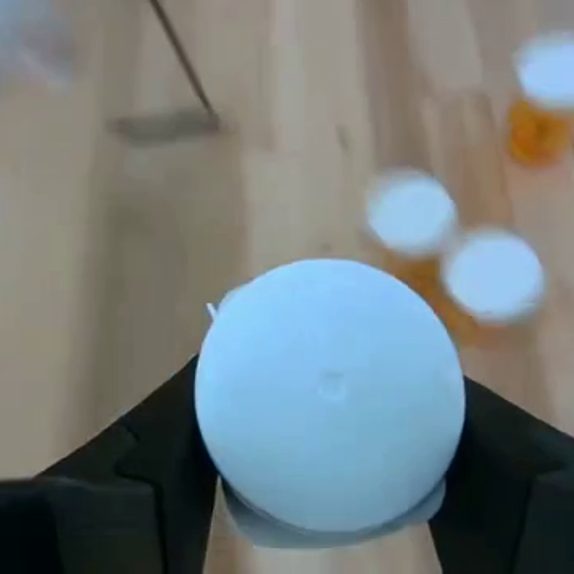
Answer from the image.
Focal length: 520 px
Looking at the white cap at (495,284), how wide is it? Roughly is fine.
48 mm
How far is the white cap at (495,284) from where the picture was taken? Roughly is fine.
254 mm
